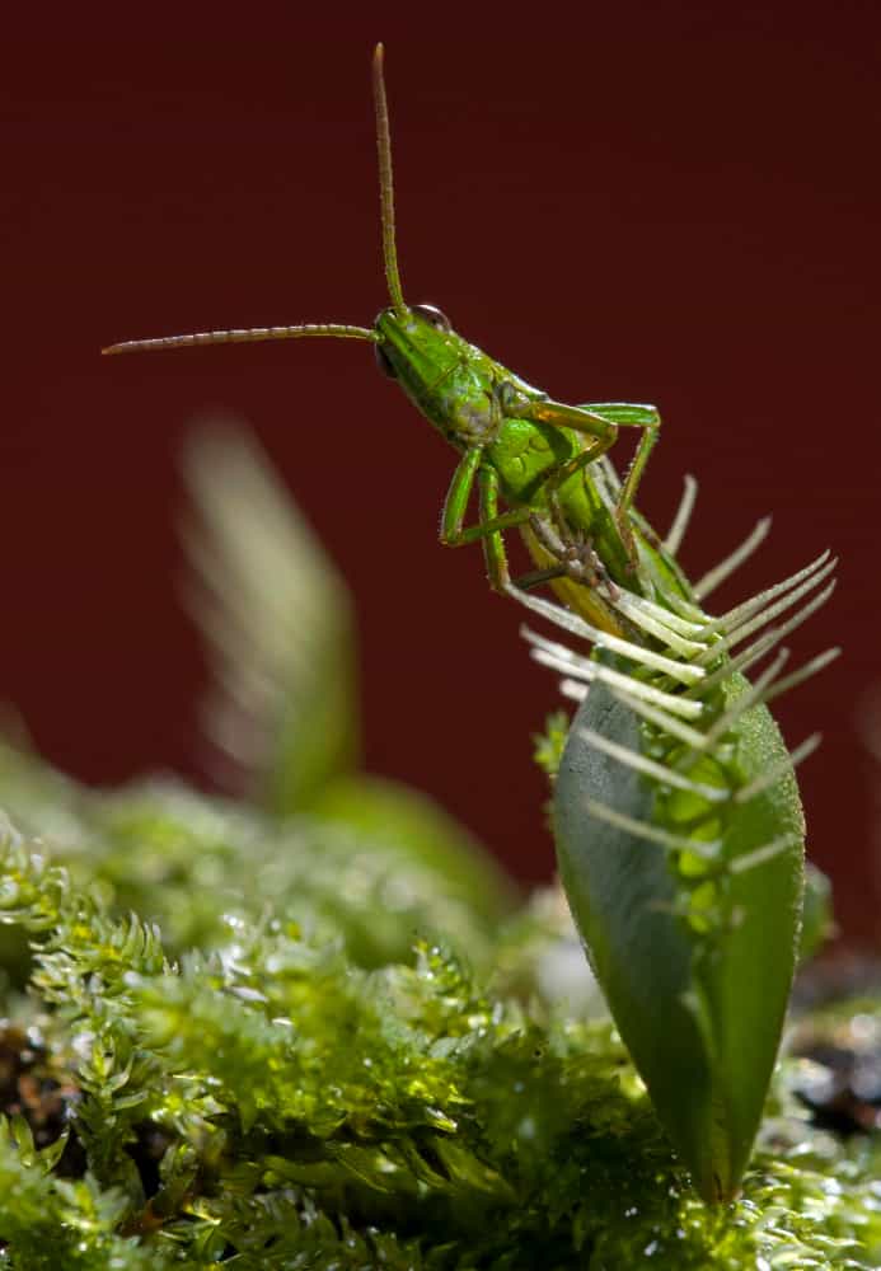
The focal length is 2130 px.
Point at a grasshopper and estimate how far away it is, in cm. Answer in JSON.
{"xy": [506, 441], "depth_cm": 9.9}
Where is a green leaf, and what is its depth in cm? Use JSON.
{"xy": [688, 928], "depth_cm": 8.5}
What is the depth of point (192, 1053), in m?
0.087
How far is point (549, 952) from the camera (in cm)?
14.2
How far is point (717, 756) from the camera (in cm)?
9.0
